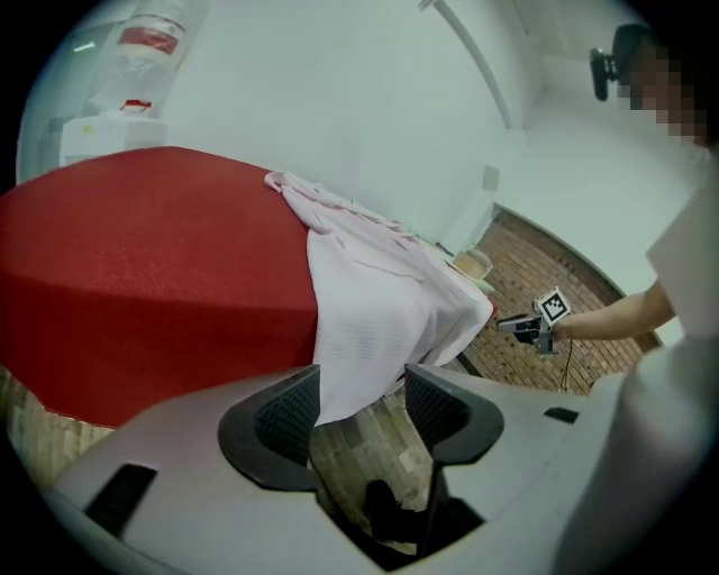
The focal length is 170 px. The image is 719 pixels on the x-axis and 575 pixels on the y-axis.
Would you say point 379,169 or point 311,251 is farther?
point 379,169

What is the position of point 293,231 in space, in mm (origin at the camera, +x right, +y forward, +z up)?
(-79, 178, 59)

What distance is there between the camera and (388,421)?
0.763 meters

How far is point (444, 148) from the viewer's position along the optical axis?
2.843 feet

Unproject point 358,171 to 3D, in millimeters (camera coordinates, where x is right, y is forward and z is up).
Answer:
(-28, 767, 575)

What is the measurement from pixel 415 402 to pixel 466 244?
1.652 meters

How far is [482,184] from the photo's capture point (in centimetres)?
123.2

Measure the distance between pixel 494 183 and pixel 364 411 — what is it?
1.940 m

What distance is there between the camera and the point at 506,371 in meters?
1.146

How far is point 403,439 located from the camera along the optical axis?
2.309ft

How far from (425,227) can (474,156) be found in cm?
71.9

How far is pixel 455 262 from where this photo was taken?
2.739 feet

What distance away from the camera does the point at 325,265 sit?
0.147 meters

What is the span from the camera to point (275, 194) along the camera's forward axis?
0.278 meters

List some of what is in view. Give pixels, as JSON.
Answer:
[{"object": "garment", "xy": [371, 315]}]

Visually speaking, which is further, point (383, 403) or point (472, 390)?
point (383, 403)

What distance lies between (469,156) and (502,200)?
0.512 m

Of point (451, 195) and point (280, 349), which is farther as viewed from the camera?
point (451, 195)
